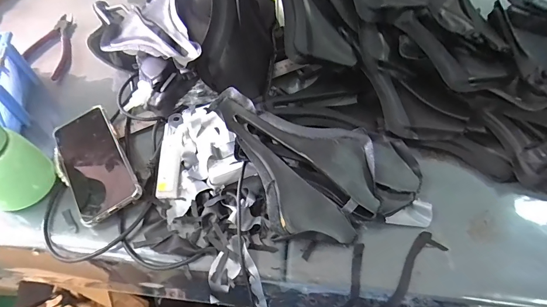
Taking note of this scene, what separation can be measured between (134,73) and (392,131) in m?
0.415

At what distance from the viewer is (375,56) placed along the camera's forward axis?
0.495 meters

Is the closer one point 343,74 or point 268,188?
point 268,188

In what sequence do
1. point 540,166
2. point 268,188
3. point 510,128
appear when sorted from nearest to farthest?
point 268,188 → point 540,166 → point 510,128

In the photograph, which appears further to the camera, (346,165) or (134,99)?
(134,99)

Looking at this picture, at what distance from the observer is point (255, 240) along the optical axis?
0.405 metres

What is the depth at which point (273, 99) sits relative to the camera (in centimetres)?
50.3

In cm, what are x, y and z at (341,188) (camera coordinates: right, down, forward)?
(8.2, 4.3, 39.9)

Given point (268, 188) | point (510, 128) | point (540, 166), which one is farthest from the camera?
point (510, 128)

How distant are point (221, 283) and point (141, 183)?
0.164 metres

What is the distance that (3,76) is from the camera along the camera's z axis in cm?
48.4

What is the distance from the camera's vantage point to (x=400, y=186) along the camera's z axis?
42.9cm

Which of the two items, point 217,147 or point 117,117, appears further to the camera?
point 117,117

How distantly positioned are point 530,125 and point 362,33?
279mm

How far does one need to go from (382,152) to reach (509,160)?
192mm

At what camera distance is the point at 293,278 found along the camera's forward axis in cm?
38.4

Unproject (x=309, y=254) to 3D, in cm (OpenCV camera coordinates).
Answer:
(4.3, 12.0, 39.1)

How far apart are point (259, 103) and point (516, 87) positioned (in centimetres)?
36.5

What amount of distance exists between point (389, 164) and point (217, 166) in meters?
0.223

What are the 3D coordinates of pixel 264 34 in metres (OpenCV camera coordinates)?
(-0.014, -0.179, 0.505)

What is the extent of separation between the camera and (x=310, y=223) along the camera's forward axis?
0.384 m

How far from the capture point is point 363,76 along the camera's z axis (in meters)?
0.498

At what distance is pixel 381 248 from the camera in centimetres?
41.3
